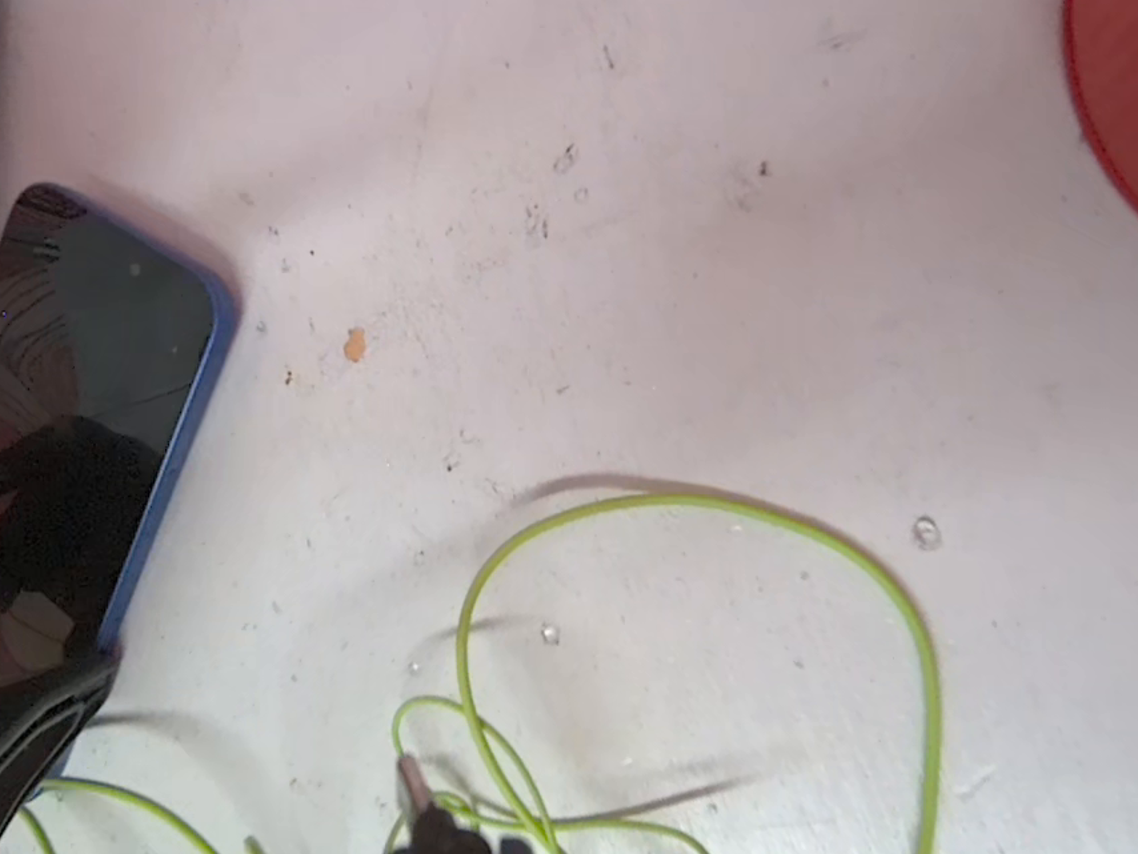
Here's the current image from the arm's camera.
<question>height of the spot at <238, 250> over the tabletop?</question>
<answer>around 0.000 meters</answer>
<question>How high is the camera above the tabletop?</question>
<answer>around 0.194 meters</answer>
